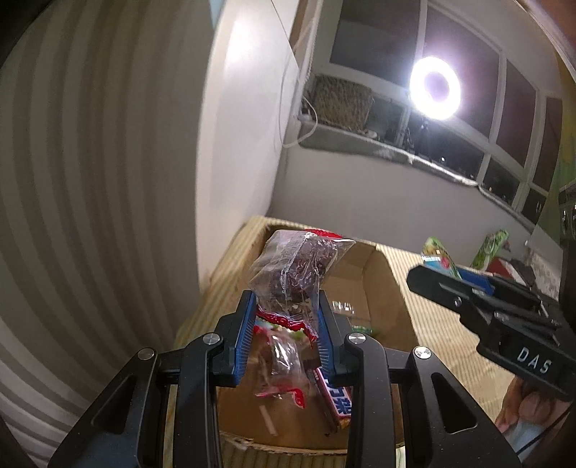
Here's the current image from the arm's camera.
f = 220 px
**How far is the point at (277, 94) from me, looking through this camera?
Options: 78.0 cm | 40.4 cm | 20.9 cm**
40.4 cm

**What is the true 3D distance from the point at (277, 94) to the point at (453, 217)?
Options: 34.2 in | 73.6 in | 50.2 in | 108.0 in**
34.2 in

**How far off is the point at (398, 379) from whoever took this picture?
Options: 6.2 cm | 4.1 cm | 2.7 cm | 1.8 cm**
6.2 cm

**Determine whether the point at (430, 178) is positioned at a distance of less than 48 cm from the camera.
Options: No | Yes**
No

